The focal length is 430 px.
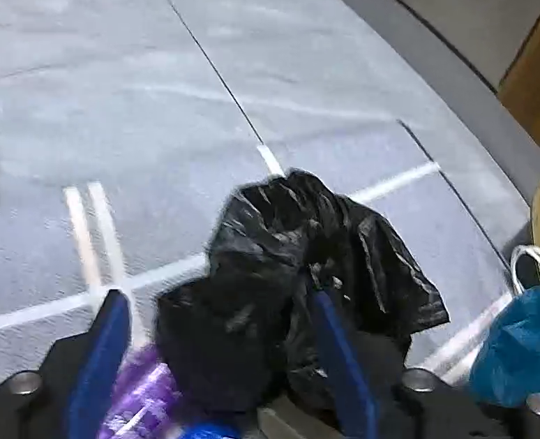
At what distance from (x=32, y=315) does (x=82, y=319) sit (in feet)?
0.09

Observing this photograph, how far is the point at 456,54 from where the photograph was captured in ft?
2.46

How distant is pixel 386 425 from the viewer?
0.229 ft

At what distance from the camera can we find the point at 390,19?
87.3 cm

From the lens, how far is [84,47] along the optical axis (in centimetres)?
67.3

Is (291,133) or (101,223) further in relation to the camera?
(291,133)

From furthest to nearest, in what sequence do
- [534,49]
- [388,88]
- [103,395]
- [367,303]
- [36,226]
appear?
[388,88] > [534,49] > [36,226] > [367,303] > [103,395]

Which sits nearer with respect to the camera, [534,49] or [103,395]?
[103,395]

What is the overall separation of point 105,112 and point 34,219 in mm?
419

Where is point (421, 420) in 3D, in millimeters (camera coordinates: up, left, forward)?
(-36, -28, 69)

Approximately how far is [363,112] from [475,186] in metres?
0.24

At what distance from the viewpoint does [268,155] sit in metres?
0.29

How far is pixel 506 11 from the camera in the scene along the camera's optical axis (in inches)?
24.12

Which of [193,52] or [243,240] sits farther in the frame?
[193,52]

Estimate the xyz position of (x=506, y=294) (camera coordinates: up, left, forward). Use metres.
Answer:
(-0.055, -0.171, 0.272)

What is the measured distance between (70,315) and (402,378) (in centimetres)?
17.8

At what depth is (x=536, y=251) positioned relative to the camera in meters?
0.26

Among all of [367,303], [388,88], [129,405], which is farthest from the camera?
[388,88]

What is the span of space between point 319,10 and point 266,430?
0.96 meters

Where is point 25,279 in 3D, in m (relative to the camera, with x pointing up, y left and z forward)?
(-0.034, 0.130, 0.203)

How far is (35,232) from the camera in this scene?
21.9cm

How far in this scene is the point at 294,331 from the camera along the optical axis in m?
0.14

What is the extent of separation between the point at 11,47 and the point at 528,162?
97.2cm
